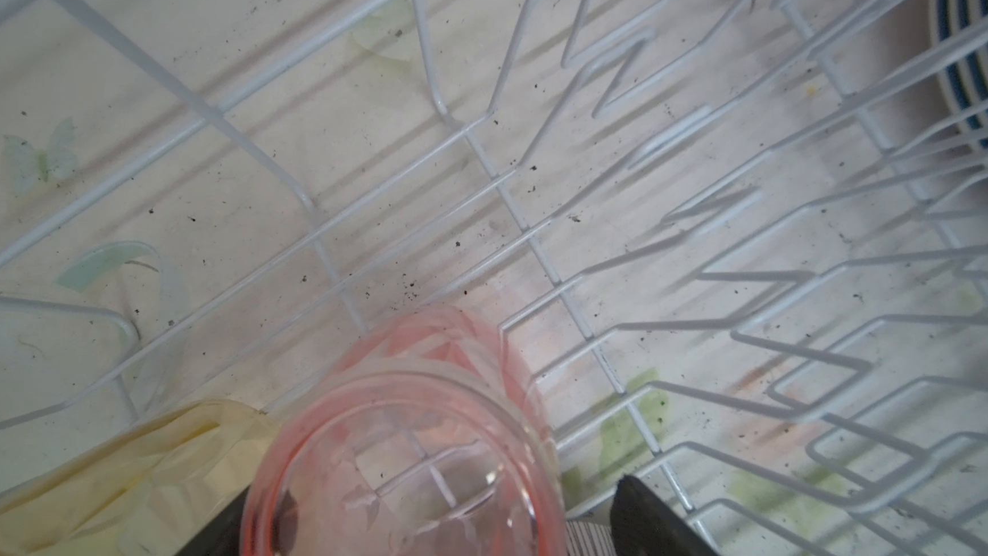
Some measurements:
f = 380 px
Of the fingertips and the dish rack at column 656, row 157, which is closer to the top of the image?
the dish rack at column 656, row 157
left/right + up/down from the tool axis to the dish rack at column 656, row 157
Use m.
0.104 m to the right, then 0.055 m up
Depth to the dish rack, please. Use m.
0.187 m
